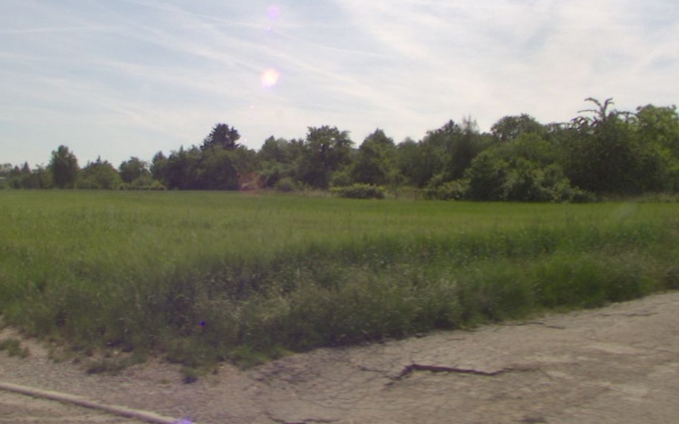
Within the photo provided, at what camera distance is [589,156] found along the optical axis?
6913cm

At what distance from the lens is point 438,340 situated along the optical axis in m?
7.44

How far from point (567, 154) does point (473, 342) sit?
7060cm

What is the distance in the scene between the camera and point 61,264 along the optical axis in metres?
9.68

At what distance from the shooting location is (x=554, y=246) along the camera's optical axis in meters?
11.8

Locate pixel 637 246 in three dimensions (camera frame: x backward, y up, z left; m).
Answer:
(-13.74, -0.56, -5.05)

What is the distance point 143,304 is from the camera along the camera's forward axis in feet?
24.2

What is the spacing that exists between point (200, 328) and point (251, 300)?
2.57ft

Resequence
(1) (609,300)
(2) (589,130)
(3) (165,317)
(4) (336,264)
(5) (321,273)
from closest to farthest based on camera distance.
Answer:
(3) (165,317)
(5) (321,273)
(4) (336,264)
(1) (609,300)
(2) (589,130)

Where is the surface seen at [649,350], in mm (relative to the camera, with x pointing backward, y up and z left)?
(-7102, -1192, -2709)

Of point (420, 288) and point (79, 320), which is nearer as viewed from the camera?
point (79, 320)

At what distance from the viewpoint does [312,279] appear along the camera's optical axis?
333 inches

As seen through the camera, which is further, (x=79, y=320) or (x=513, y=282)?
(x=513, y=282)

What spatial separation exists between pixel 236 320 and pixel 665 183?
229 ft

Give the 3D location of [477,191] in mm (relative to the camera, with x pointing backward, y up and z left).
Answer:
(-74072, 1903, -12995)

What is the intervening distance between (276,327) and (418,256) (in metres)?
3.04

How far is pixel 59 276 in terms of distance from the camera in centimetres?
864

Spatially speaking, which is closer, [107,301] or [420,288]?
[107,301]

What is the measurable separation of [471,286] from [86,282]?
4.41m

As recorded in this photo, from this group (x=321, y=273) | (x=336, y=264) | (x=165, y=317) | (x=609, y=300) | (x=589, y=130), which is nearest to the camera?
(x=165, y=317)

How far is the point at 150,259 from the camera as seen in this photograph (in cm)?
831

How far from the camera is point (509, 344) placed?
7.32 metres

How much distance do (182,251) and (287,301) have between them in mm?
1864
